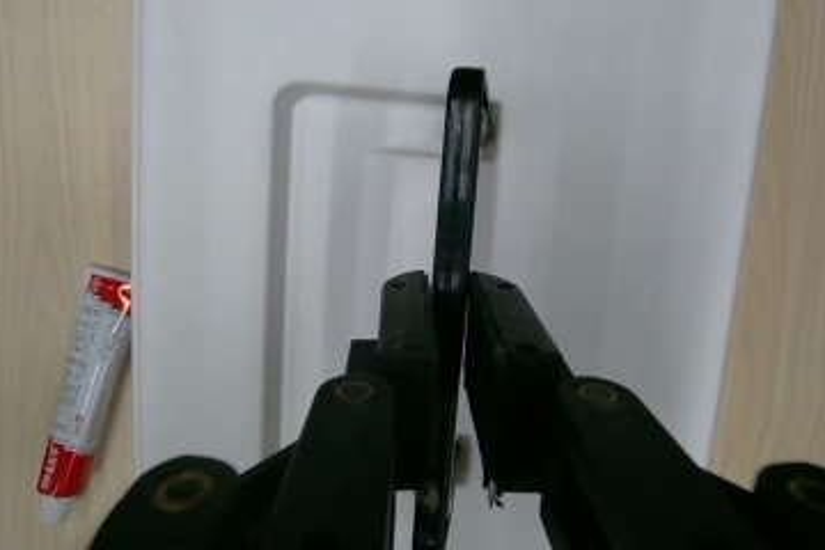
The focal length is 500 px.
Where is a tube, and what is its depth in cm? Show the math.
Position in the image: (83, 395)
Endpoints: (59, 518), (116, 270)
Size in pixels = sqrt((116 - 59)^2 + (518 - 270)^2) = 254 px
Actual size: about 13.3 cm
Depth = focal length * actual size / size in pixels = 500 * 13.3 / 254 = 26.2 cm
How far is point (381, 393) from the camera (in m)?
0.070
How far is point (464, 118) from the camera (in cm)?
8.7
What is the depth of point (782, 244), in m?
0.318
